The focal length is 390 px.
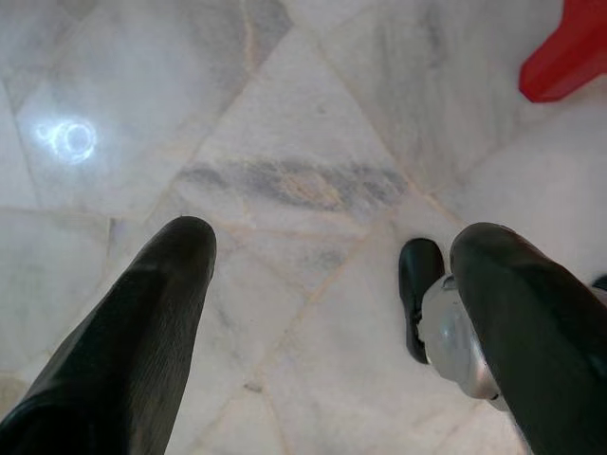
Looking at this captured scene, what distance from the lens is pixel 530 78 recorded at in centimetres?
56.9

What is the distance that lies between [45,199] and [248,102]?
411 mm

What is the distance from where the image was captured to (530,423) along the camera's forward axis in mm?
71

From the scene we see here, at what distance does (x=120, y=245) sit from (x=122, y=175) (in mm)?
124

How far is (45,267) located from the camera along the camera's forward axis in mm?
692

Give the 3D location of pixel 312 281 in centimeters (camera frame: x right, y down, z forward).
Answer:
(0.8, 8.8, 62.9)

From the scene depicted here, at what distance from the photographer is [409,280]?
583 millimetres

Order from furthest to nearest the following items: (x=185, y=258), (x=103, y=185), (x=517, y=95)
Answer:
1. (x=103, y=185)
2. (x=517, y=95)
3. (x=185, y=258)

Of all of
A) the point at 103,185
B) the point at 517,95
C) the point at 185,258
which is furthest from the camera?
the point at 103,185

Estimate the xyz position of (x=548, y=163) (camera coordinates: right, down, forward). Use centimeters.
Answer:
(37.4, -10.0, 58.9)

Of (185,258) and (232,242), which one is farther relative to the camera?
(232,242)

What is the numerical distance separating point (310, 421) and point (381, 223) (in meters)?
0.35

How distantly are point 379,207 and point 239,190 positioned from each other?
0.23 m

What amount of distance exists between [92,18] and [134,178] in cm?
33.0

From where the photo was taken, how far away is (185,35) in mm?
682

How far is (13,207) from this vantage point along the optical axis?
699 millimetres

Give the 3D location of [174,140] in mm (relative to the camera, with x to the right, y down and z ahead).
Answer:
(-232, -152, 667)

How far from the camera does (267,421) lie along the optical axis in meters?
0.64

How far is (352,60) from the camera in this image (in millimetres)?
643

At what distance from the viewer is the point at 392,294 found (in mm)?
615

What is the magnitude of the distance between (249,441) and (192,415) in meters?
0.11

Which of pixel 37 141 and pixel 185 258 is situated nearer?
pixel 185 258

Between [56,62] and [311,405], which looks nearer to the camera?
[311,405]
